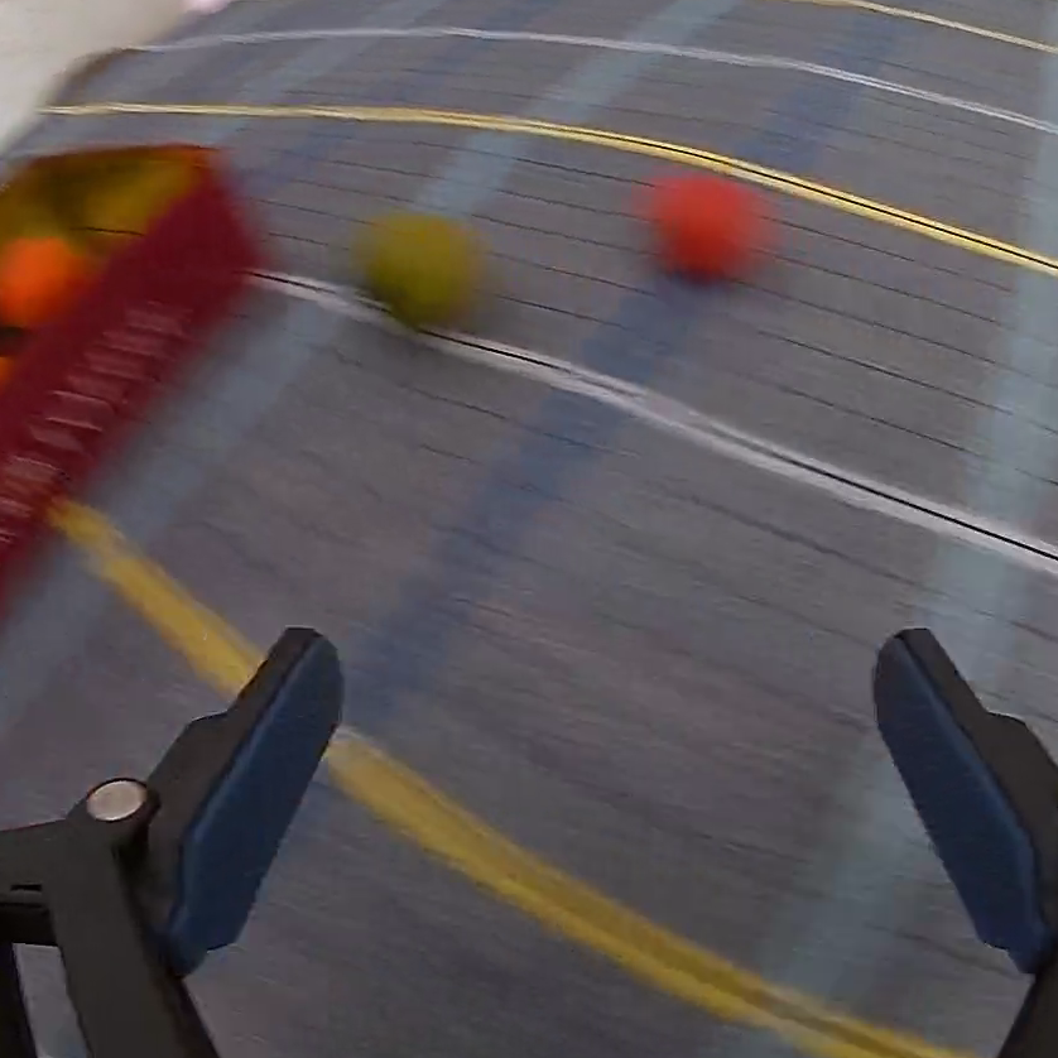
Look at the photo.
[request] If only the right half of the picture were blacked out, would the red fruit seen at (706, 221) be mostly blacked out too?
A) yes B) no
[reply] A)
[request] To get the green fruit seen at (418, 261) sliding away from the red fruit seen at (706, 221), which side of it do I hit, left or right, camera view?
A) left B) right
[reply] B)
